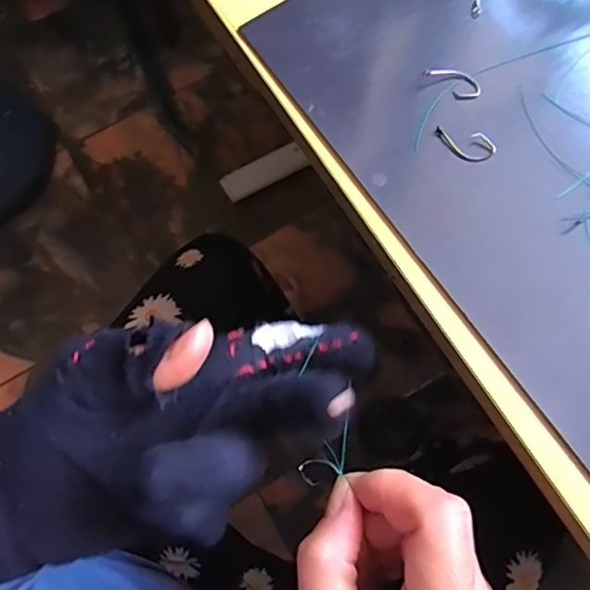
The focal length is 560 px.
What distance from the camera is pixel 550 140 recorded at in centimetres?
22.8

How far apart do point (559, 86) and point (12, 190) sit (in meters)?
1.163

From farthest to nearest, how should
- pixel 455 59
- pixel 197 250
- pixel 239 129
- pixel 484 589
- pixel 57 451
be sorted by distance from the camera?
pixel 239 129 > pixel 197 250 > pixel 455 59 > pixel 57 451 > pixel 484 589

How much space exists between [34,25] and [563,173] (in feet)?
4.587

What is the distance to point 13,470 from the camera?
222mm

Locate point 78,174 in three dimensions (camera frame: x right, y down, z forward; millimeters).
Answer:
(-447, -248, 1151)

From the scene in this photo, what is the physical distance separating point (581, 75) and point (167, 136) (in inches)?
40.40

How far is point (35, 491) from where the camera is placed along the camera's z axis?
222 mm

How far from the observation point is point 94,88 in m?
1.227

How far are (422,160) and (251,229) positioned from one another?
0.895 metres

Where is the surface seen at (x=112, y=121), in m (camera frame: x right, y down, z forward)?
(-0.396, -0.376, 1.212)

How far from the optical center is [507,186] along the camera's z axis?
224 millimetres

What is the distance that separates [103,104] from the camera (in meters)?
1.212

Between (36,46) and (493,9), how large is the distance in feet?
4.302

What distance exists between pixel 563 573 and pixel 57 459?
38.82 inches

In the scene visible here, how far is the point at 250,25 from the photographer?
0.829 ft

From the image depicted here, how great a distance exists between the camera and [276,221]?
1.107 metres

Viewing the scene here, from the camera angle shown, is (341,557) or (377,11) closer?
(341,557)

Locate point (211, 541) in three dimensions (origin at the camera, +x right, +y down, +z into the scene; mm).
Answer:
(-34, 101, 228)

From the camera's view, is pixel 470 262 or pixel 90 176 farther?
pixel 90 176

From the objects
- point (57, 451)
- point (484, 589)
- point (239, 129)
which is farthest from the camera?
point (239, 129)

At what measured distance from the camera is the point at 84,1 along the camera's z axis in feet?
4.221

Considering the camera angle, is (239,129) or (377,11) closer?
(377,11)
